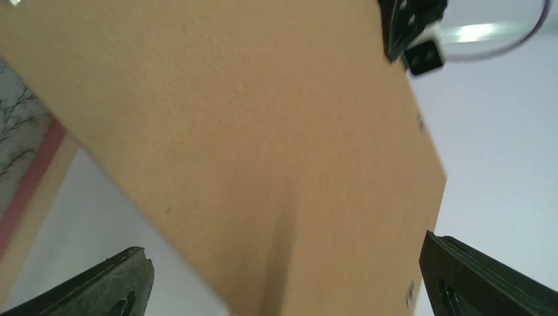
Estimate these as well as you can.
Prompt: The brown backing board located at (235, 103) closer than 39 millimeters to the fingertips?
(a) Yes
(b) No
Response: (b)

